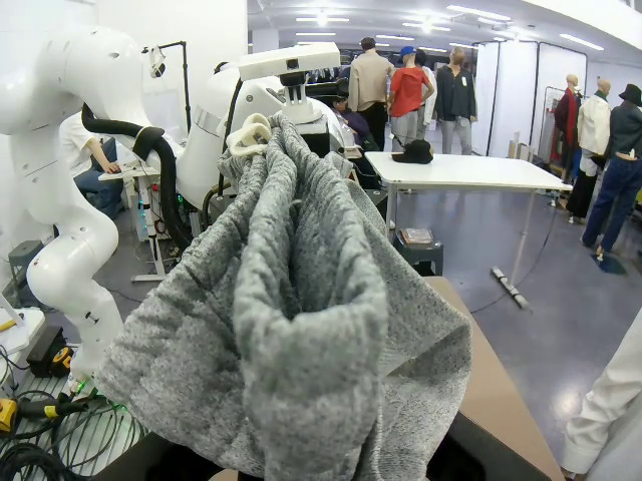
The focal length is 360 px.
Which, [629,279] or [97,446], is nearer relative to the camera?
[97,446]

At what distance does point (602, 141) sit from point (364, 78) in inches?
103.87

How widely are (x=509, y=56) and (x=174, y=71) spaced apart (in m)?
4.865

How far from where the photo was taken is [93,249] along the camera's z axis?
2.015 feet

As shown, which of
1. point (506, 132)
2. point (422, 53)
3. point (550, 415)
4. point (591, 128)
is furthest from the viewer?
point (506, 132)

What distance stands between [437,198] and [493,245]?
117.0cm

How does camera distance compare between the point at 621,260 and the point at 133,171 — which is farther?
the point at 621,260

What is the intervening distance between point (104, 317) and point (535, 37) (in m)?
6.221

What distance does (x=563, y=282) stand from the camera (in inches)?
93.01

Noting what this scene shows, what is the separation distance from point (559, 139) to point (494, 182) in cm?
280.7

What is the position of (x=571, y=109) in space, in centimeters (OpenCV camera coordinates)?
(275.7, -156.3, 313.3)

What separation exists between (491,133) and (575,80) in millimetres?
2131

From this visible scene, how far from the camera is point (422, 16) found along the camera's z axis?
193.01 inches

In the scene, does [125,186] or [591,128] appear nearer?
[125,186]

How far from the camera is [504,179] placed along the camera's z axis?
177.8cm

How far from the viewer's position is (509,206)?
12.194 ft

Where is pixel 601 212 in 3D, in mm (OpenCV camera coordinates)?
(2474, -339, 2533)

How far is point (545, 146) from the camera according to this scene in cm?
395.4

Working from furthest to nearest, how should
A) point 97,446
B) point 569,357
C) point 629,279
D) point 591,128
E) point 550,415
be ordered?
point 591,128 → point 629,279 → point 569,357 → point 550,415 → point 97,446

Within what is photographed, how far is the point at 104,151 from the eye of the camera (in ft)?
7.190

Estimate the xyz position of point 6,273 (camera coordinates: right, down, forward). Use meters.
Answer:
(-2.275, 0.158, 1.918)

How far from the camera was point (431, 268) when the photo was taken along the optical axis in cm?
215.6

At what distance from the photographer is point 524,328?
1.960 m
